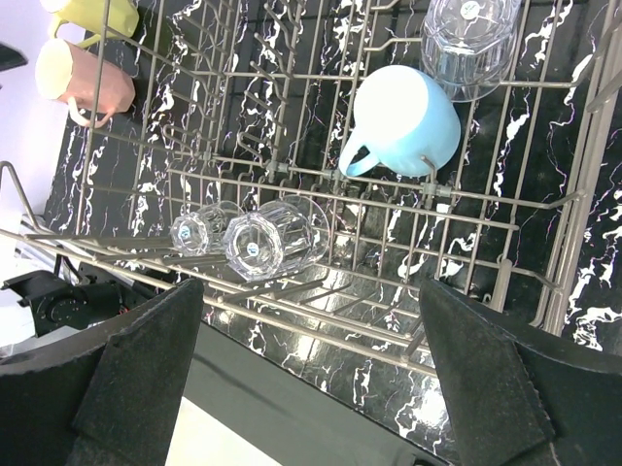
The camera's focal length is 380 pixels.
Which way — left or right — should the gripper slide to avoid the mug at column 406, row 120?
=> Left
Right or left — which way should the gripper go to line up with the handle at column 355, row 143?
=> Right
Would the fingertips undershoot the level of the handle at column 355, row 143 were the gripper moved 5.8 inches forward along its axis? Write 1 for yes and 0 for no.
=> 1
